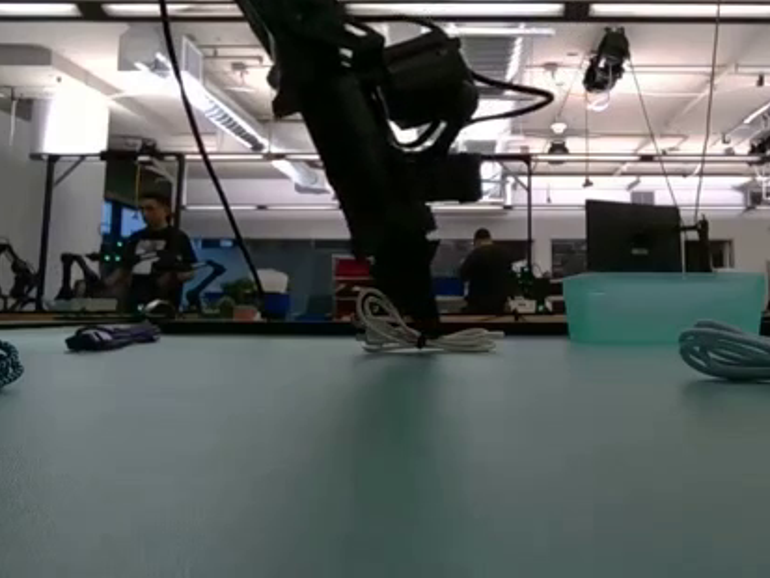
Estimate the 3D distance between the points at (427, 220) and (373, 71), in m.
0.147
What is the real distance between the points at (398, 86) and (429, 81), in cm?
2.5
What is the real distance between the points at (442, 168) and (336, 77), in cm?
10.3
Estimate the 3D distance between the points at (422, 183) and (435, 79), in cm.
8.3
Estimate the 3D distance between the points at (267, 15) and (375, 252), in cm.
19.5
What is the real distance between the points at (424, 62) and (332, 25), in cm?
7.2
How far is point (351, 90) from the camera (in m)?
0.451
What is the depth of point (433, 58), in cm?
47.1
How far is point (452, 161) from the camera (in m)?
0.463
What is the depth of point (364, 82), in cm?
46.3
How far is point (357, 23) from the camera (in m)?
0.447
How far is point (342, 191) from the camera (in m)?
0.459
